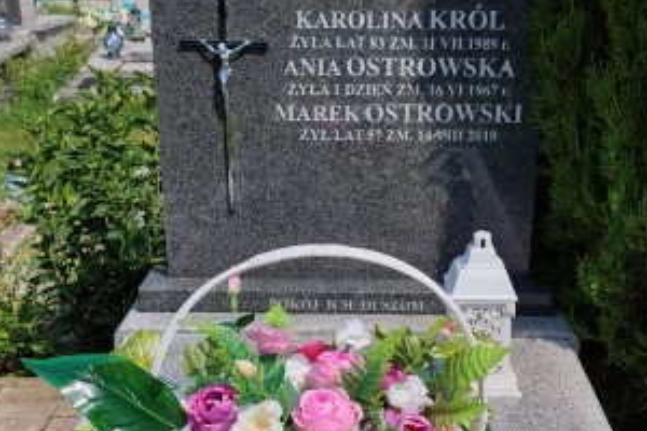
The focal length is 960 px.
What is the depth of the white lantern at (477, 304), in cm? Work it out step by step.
Edges: (463, 252), (519, 397)
Physical span: about 33.1 cm
Span in the image = sqrt((519 - 463)^2 + (397 - 252)^2) = 155 px
Depth = focal length * physical span / span in the image = 960 * 33.1 / 155 = 205.0 cm
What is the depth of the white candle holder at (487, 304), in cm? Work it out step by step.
Edges: (464, 251), (521, 395)
Physical span: about 33.1 cm
Span in the image = sqrt((521 - 464)^2 + (395 - 251)^2) = 155 px
Depth = focal length * physical span / span in the image = 960 * 33.1 / 155 = 205.0 cm
